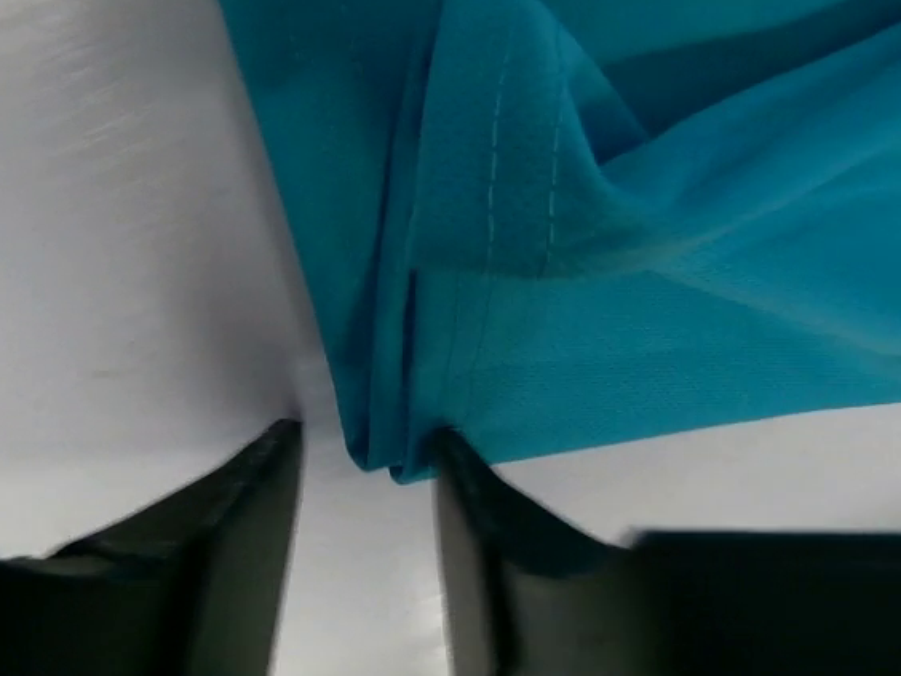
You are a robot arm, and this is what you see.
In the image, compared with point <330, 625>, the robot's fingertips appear higher.
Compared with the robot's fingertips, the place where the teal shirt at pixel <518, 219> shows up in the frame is higher.
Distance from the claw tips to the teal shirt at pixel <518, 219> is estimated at 6.4 centimetres.
